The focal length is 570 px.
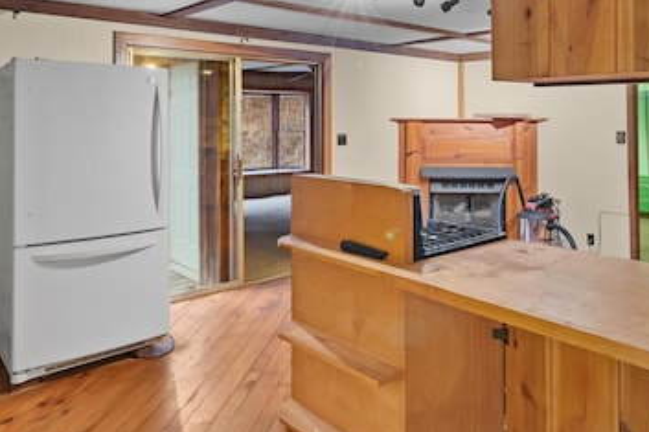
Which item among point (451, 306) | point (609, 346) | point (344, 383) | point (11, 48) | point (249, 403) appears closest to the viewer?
point (609, 346)

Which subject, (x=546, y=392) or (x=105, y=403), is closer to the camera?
(x=546, y=392)

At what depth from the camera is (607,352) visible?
1.29m

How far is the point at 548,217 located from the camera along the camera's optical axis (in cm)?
434

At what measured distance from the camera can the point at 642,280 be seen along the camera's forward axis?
5.62ft

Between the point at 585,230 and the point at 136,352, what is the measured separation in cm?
401

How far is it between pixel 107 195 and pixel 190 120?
1955 mm

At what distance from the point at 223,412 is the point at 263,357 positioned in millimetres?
678

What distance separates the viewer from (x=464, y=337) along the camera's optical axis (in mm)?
1996

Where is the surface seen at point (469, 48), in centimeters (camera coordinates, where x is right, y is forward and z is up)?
(160, 601, 184)

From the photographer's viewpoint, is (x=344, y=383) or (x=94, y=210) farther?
(x=94, y=210)

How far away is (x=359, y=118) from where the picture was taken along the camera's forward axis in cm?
561

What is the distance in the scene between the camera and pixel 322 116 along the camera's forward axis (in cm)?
530

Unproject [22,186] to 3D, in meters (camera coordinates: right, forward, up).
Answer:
(-1.58, 3.20, 0.17)

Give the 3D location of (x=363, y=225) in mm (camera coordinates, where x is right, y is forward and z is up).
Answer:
(156, 2176, -32)

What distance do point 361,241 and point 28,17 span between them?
3055mm

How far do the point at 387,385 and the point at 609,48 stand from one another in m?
1.34

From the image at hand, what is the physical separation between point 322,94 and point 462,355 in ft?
12.3

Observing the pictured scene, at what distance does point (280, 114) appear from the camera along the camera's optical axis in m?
11.4

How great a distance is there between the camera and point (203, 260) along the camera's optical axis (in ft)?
17.3

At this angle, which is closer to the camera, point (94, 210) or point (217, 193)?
point (94, 210)

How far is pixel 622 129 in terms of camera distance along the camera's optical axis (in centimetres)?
491

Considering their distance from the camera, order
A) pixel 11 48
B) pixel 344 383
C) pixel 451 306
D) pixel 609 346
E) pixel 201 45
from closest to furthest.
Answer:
pixel 609 346
pixel 451 306
pixel 344 383
pixel 11 48
pixel 201 45
